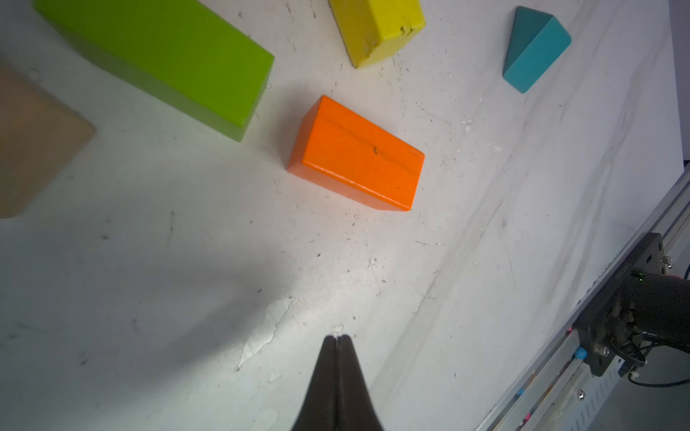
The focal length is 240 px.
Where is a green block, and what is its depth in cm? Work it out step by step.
Location: (540, 39)
Edges: (511, 32), (549, 65)
Apparent span = √((549 - 511)² + (65 - 32)²) = 50 px
True span ≈ 3.8 cm
Depth = focal length · true span / apparent span = 240 · 3.8 / 50 = 18.2 cm
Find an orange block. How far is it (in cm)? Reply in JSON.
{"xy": [348, 156], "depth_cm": 10.7}
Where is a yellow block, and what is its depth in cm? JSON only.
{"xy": [377, 24], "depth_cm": 11.2}
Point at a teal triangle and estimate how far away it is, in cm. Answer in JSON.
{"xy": [530, 20], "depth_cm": 18.2}
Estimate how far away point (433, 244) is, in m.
0.169
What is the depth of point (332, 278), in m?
0.139
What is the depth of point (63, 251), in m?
0.093
